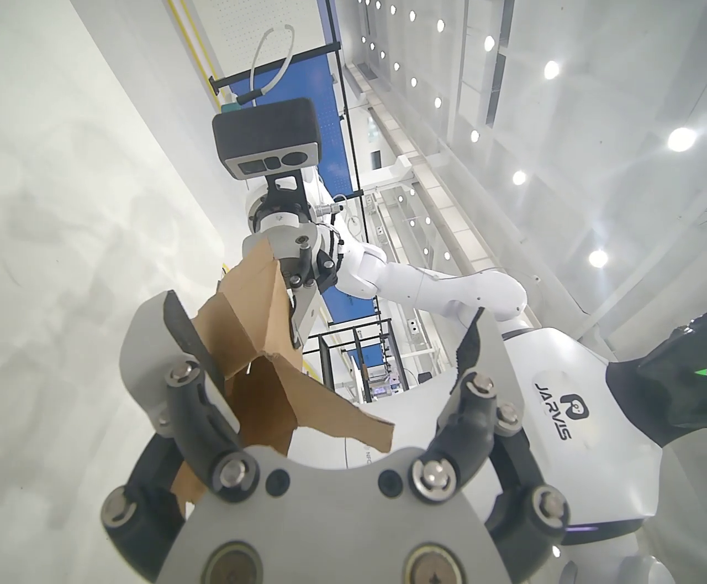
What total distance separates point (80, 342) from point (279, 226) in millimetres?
226

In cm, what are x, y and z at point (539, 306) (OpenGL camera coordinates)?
(362.9, -17.4, -461.8)

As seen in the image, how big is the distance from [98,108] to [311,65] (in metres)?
2.63

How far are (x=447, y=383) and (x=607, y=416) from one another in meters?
0.21

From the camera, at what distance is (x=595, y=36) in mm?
2589

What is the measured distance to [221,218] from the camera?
78.93 inches

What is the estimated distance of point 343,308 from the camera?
15.712ft

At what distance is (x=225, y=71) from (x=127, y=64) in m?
1.24

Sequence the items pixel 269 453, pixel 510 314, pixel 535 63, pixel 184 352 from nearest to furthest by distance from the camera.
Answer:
pixel 269 453, pixel 184 352, pixel 510 314, pixel 535 63

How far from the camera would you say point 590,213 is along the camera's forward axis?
341.7cm

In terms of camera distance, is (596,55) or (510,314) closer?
(510,314)

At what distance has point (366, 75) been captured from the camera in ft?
22.44

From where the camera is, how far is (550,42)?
3.08m

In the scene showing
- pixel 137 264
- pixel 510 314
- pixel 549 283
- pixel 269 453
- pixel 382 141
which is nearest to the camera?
pixel 269 453

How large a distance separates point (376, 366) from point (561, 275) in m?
3.33

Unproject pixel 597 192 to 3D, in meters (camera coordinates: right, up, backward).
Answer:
(3.433, 1.373, -3.252)

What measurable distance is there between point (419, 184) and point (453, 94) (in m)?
1.90

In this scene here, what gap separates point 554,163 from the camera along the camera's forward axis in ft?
12.11

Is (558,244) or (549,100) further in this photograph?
(558,244)

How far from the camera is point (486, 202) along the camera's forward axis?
16.526 ft

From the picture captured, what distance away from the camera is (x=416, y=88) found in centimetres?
596.9

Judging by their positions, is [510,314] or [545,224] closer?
[510,314]

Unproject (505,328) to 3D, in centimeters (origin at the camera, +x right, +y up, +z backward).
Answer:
(30.9, -5.8, -47.9)
